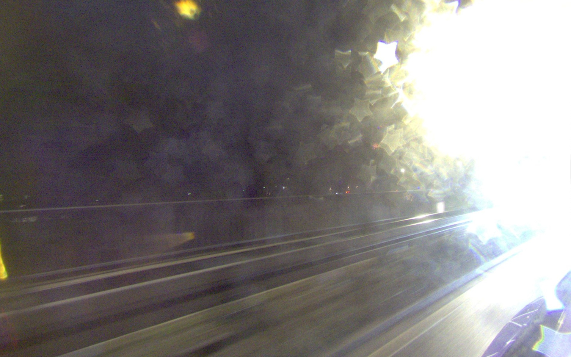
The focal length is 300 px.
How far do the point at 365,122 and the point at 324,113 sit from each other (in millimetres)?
5674

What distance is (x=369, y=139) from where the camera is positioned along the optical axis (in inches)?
394

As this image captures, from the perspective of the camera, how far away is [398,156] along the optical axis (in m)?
10.9

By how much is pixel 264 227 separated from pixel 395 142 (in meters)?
6.79

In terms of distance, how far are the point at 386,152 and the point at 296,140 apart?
507 cm

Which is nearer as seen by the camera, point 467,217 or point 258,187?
point 467,217

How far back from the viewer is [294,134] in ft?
50.2

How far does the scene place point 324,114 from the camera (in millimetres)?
15422

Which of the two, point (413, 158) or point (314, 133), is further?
point (314, 133)

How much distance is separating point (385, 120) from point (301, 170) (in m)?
4.51

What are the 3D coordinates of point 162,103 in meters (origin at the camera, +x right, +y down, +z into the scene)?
(-4.79, -2.75, 11.87)

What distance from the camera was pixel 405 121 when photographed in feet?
34.7

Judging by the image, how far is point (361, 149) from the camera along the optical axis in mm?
12336

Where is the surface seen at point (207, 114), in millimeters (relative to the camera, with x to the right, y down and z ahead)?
(-19000, -15063, 75643)

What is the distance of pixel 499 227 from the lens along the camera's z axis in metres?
7.70

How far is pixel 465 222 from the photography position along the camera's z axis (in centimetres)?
552

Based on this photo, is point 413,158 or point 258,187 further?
point 258,187

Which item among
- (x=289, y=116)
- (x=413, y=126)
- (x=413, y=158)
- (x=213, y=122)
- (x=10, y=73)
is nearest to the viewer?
(x=10, y=73)

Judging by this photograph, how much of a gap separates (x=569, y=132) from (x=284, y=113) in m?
91.0

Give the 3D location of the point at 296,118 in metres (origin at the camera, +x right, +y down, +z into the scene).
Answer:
(0.76, -2.77, 15.09)

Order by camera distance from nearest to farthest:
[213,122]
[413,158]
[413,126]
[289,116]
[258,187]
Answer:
1. [413,126]
2. [413,158]
3. [289,116]
4. [258,187]
5. [213,122]

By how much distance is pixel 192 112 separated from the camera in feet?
229

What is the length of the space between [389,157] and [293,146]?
5.89 meters
